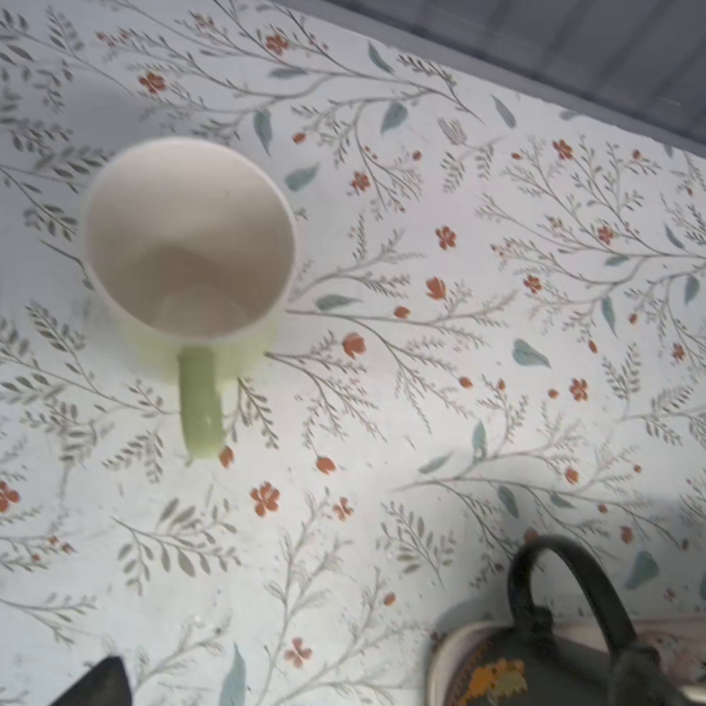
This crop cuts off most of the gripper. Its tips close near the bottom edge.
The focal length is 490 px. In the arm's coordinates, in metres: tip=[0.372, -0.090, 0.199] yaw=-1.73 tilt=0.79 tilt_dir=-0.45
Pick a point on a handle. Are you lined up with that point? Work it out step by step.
Handle: at (203, 419)
Spot straight below the gripper: (267, 606)
Error right in the image ≈ -0.038 m
Error up in the image ≈ 0.071 m
Image right, in the arm's axes = (cos(yaw), sin(yaw)) = (cos(-1.73), sin(-1.73)) = (-0.159, -0.987)
Image up, in the arm's axes = (-sin(yaw), cos(yaw)) = (0.987, -0.159)
Move = error right × image right + error up × image up = -0.038 × (-0.159, -0.987) + 0.071 × (0.987, -0.159) = (0.076, 0.026) m
Goal = tip + move = (0.372, -0.090) + (0.076, 0.026) = (0.448, -0.064) m
Length of the move = √(0.076² + 0.026²) = 0.080 m
Lined up (within 0.02 m)? 0.080 ≥ 0.02, so no
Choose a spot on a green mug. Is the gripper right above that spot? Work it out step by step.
Green mug: at (188, 233)
Spot straight below the gripper: (267, 606)
Error right in the image ≈ -0.055 m
Error up in the image ≈ 0.170 m
Image right, in the arm's axes = (cos(yaw), sin(yaw)) = (cos(-1.73), sin(-1.73)) = (-0.159, -0.987)
Image up, in the arm's axes = (-sin(yaw), cos(yaw)) = (0.987, -0.159)
Move = error right × image right + error up × image up = -0.055 × (-0.159, -0.987) + 0.170 × (0.987, -0.159) = (0.177, 0.027) m
Goal = tip + move = (0.372, -0.090) + (0.177, 0.027) = (0.549, -0.063) m
Length of the move = √(0.177² + 0.027²) = 0.179 m
Lined up (within 0.02 m)? 0.179 ≥ 0.02, so no
